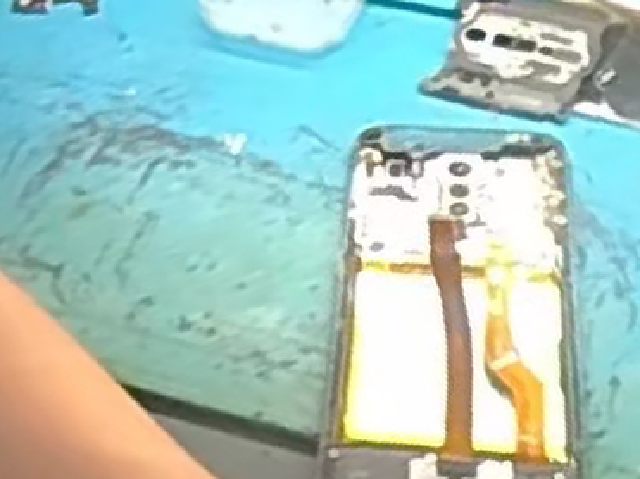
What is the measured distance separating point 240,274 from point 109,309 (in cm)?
4.3

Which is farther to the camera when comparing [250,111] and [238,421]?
[250,111]

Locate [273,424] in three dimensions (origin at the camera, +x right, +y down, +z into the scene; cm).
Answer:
(-1.4, 5.4, 39.9)

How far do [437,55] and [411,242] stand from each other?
10.4cm

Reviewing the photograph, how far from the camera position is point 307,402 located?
15.87 inches

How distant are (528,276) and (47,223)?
160mm

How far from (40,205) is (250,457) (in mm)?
126

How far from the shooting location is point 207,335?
424 mm

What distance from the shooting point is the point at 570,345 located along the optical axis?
0.414 meters

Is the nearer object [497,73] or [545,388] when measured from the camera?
[545,388]

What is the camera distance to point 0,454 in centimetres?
33.5

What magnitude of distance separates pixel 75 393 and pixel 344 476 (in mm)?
78

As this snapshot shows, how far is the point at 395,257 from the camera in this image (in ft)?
1.427

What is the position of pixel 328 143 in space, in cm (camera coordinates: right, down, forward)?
(0.3, -3.4, 48.3)

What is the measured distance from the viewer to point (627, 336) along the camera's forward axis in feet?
1.388

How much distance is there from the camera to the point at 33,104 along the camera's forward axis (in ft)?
1.639

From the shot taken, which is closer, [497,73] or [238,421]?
[238,421]

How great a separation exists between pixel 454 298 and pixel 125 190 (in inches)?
5.76

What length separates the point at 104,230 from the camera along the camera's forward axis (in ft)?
1.486

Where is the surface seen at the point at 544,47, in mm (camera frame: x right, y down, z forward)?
(83, -72, 511)

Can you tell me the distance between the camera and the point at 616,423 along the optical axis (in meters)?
0.398
